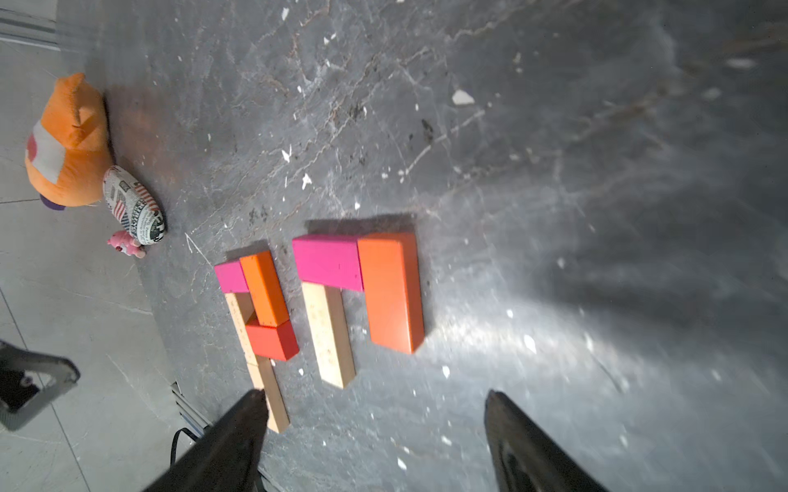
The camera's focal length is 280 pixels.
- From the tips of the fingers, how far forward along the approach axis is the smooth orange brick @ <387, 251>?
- 0.065m.
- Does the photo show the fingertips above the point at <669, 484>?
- Yes.
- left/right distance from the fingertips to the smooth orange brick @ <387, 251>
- 0.003m to the right.
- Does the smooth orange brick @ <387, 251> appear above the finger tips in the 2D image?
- Yes.
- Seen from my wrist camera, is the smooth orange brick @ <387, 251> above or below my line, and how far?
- 0.021m up.
